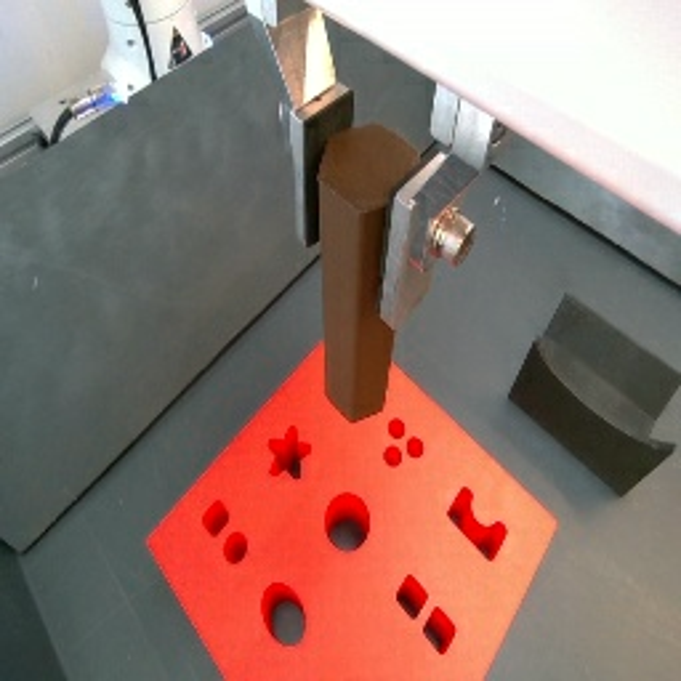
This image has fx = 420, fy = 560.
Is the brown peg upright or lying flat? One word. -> Upright
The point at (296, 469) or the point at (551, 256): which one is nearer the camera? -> Depth-wise, of the point at (296, 469) and the point at (551, 256), the nearer is the point at (296, 469).
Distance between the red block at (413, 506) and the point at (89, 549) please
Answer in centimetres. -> The real-world distance between the red block at (413, 506) and the point at (89, 549) is approximately 28.9 centimeters.
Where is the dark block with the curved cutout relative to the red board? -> It's on the grey surface to the right of the red board.
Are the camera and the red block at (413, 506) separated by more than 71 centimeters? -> Nope.
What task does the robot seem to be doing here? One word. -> Insertion
